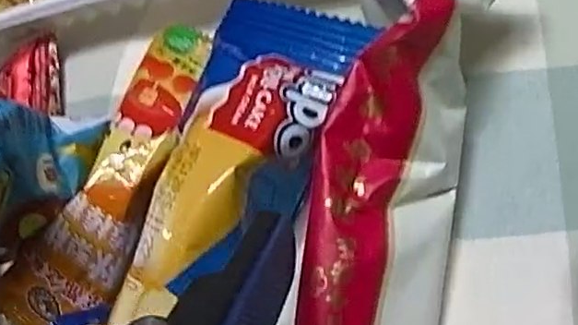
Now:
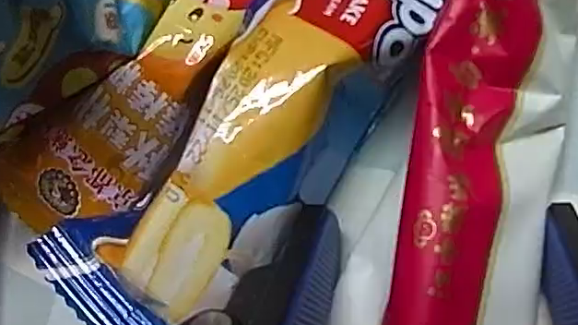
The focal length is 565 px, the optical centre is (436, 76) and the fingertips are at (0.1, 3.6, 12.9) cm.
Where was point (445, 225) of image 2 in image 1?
[334, 279]
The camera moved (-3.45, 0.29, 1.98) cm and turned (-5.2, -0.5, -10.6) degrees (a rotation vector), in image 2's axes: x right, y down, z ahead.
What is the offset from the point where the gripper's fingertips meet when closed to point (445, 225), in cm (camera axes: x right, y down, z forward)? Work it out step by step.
Same point in image 1: (334, 279)
Lens distortion: too large to triangulate
Depth ≈ 9.8 cm
Right of the camera = (x - centre x) × depth / focal length = (445 - 436) × 9.8 / 565 = 0.2 cm
Down from the camera = (y - centre y) × depth / focal length = (225 - 76) × 9.8 / 565 = 2.6 cm
From the fingertips = (right, down, depth) - fingertips = (0.2, 2.6, 9.8) - (0.1, 3.6, 12.9) = (0.1, -1.0, -3.1) cm
Between the fingers? maybe
